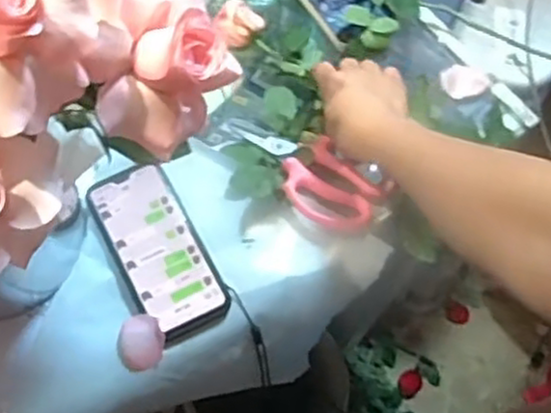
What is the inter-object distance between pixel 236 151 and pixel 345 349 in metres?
0.84

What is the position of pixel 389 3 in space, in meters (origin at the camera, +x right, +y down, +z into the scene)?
(0.111, -0.206, 0.788)

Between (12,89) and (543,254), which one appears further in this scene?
(543,254)

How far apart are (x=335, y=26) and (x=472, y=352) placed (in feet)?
3.09

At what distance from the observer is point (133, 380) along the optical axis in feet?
1.93

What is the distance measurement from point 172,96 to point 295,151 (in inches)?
12.10

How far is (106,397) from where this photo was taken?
576mm

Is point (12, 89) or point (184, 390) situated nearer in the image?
point (12, 89)

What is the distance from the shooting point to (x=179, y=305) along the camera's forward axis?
1.993 ft

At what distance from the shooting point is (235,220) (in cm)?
65.7

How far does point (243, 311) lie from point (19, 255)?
0.974 ft

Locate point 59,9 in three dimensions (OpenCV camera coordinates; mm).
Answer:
(-97, -88, 320)

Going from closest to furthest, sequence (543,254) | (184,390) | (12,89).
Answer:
1. (12,89)
2. (543,254)
3. (184,390)

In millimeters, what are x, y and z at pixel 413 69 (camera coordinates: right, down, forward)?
(135, -138, 784)

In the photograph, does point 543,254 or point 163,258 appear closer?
point 543,254

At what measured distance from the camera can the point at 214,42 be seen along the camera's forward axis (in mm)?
375

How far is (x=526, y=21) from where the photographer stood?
1.10 metres

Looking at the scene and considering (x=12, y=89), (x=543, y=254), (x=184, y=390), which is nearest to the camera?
(x=12, y=89)

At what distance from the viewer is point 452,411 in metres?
1.43

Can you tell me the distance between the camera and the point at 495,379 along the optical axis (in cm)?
149.2

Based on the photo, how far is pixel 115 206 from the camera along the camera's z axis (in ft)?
2.08

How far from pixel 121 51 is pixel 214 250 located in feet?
0.98

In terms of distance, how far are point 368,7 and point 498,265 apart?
40.7 centimetres
